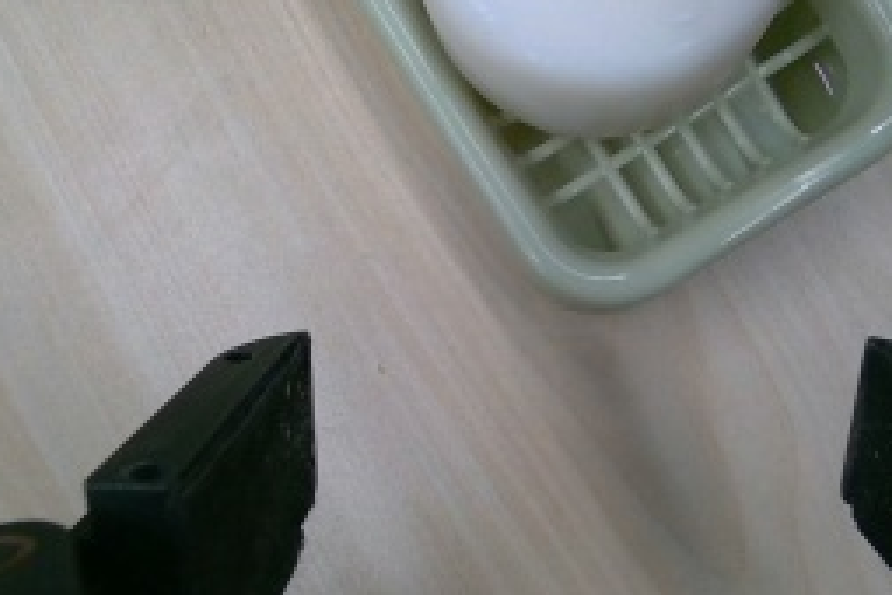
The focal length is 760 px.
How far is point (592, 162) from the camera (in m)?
0.16
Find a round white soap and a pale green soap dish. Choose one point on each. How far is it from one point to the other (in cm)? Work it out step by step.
Round white soap: pixel (603, 1), depth ≈ 11.9 cm
Pale green soap dish: pixel (624, 208), depth ≈ 16.1 cm
Gap in the image plane ≈ 2.8 cm
Depth gap = 16.1 − 11.9 = 4.2 cm
Total distance = √(gap in the image plane² + depth gap²) = √(2.8² + 4.2²) = 5.0 cm
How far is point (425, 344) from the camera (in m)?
0.18
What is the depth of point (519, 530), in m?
0.18
